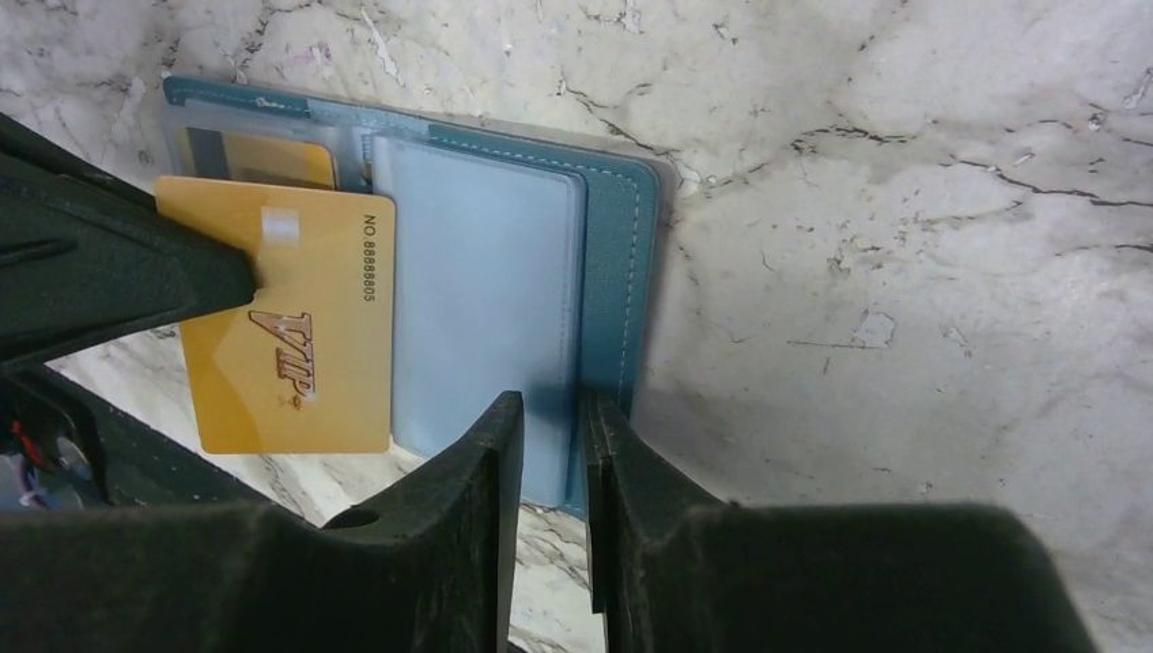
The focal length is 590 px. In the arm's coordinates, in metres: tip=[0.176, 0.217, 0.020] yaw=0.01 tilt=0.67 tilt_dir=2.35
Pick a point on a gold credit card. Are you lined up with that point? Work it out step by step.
Gold credit card: pixel (290, 354)
Spot straight below the gripper: (557, 399)
Offset right in the picture ≈ -0.074 m
Offset up in the picture ≈ 0.005 m
Picture right, in the arm's axes = (cos(yaw), sin(yaw)) = (cos(0.01), sin(0.01)) = (1.000, 0.010)
Picture up, in the arm's axes = (-sin(yaw), cos(yaw)) = (-0.010, 1.000)
Move = offset right × picture right + offset up × picture up = -0.074 × (1.000, 0.010) + 0.005 × (-0.010, 1.000) = (-0.074, 0.004) m
New position = tip + move = (0.176, 0.217) + (-0.074, 0.004) = (0.102, 0.221) m
Distance to move = √((-0.074)² + 0.004²) = 0.074 m
Lined up (within 0.02 m)? 0.074 ≥ 0.02, so no
